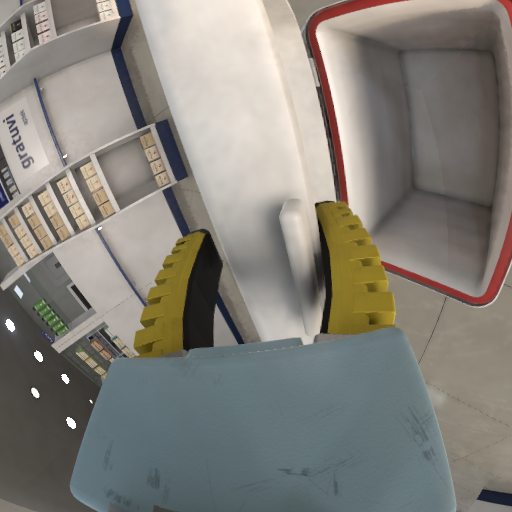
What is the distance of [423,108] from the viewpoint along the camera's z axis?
33.9cm

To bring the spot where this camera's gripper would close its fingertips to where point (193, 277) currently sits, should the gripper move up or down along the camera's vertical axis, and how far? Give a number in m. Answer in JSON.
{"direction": "down", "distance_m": 0.018}

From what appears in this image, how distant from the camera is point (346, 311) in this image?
66mm

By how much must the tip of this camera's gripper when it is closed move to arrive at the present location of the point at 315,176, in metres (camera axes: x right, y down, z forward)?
(0.077, -0.100, 0.177)

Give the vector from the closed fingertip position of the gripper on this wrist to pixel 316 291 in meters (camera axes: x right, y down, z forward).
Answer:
(0.022, 0.024, -0.035)

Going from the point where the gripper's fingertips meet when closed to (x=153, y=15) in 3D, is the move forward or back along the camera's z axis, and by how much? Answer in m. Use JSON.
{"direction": "back", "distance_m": 0.086}

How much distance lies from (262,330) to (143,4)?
0.600 feet

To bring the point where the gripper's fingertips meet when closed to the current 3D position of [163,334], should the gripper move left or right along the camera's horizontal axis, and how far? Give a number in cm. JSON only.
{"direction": "left", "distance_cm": 3.7}

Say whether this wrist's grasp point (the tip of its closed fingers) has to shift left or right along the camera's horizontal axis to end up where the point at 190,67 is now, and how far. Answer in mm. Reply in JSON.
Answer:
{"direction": "left", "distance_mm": 28}

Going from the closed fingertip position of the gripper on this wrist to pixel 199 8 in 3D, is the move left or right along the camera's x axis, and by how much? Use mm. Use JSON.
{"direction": "left", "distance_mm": 24}

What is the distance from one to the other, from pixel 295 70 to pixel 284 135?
0.25m

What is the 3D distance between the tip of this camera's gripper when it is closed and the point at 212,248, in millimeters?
30

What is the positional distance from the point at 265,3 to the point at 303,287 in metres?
0.24

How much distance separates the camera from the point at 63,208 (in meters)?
1.26

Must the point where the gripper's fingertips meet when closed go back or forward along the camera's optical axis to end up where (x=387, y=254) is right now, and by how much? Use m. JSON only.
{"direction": "forward", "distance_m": 0.190}

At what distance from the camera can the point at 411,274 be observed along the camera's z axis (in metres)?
0.30

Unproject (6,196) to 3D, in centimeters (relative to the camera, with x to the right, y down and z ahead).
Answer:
(-378.9, -90.4, 224.5)

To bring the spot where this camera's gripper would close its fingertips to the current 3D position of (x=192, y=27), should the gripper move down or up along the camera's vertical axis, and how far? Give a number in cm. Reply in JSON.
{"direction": "up", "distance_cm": 7.0}

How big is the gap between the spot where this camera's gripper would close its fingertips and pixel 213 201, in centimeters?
4.7

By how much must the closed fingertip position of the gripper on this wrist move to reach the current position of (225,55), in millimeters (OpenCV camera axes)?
(-15, -57, -79)
